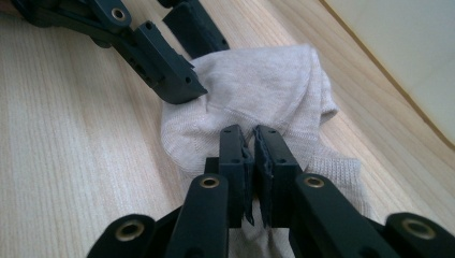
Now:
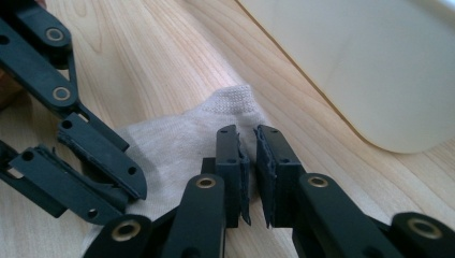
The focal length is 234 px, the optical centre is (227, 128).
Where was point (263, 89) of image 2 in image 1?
[343, 83]
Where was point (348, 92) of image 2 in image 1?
[446, 96]
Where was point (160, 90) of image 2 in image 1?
hidden
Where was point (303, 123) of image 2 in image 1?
[385, 121]
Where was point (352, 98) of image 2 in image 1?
[450, 101]
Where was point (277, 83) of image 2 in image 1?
[357, 78]
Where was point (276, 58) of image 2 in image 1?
[354, 52]
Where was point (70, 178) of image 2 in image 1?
moved
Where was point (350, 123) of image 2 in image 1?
[436, 126]
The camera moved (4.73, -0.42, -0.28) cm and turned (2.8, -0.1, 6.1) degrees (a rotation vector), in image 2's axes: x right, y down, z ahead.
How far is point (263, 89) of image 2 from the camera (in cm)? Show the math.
In image 1: (343, 83)
Lens distortion: small
Without the rotation = (343, 83) rotated by (-2.8, 0.1, -6.1) degrees = (338, 83)
Disparity in x = 338 - 263 = 75 px
Pixels from centre = 338 - 227 = 111 px
Depth = (focal length · move right - pixels from centre · move ahead) / disparity = (234 · 4.73 - 111 · (-0.28)) / 75 = (1106.82 - (-31.08)) / 75 = 1137.9 / 75 = 15.2 cm
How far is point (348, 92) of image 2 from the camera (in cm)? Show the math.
In image 1: (446, 96)
Lens distortion: small
Without the rotation = (446, 96) rotated by (-2.8, 0.1, -6.1) degrees = (441, 85)
Disparity in x = 441 - 348 = 93 px
Pixels from centre = 441 - 227 = 214 px
Depth = (focal length · move right - pixels from centre · move ahead) / disparity = (234 · 4.73 - 214 · (-0.28)) / 93 = (1106.82 - (-59.92)) / 93 = 1166.74 / 93 = 12.5 cm
